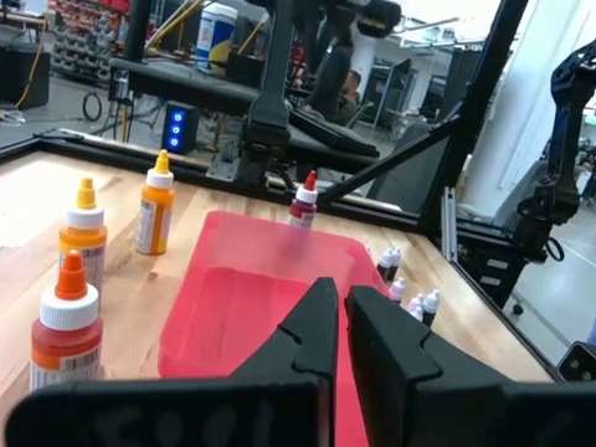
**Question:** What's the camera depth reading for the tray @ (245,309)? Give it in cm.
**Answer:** From the viewpoint of this photo, the tray @ (245,309) is 41.0 cm away.

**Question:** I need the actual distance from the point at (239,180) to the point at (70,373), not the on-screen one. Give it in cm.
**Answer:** The 3D distance between the point at (239,180) and the point at (70,373) comes to 59.2 cm.

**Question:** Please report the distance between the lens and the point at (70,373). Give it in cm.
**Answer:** The camera is separated from the point at (70,373) by 24.1 cm.

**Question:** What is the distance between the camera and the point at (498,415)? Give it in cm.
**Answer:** From the lens, the point at (498,415) is about 3.8 cm away.

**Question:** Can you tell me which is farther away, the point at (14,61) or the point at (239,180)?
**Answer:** For the point at (14,61) versus the point at (239,180), the deeper object is the point at (14,61).

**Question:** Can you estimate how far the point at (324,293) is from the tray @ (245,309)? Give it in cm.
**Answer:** Going straight from the tray @ (245,309) to the point at (324,293) covers 32.7 cm.

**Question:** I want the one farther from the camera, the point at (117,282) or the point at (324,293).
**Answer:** Of the two, the point at (117,282) and the point at (324,293), the farther is the point at (117,282).

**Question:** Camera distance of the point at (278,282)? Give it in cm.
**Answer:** The z-distance from the camera to the point at (278,282) is 48.5 cm.

